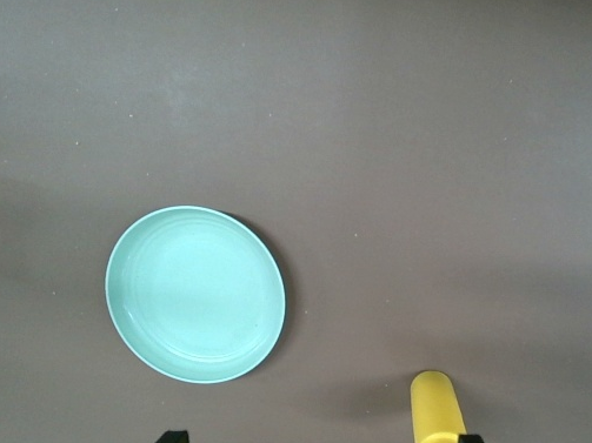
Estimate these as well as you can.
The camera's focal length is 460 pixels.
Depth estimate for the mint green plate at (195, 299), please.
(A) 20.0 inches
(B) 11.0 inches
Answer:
(A) 20.0 inches
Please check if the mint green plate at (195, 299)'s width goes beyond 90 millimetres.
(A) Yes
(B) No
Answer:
(A) Yes
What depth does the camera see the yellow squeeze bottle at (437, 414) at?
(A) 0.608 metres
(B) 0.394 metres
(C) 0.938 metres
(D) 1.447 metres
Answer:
(B) 0.394 metres
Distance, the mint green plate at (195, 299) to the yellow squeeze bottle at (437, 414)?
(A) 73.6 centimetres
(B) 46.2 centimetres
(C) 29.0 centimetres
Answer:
(C) 29.0 centimetres
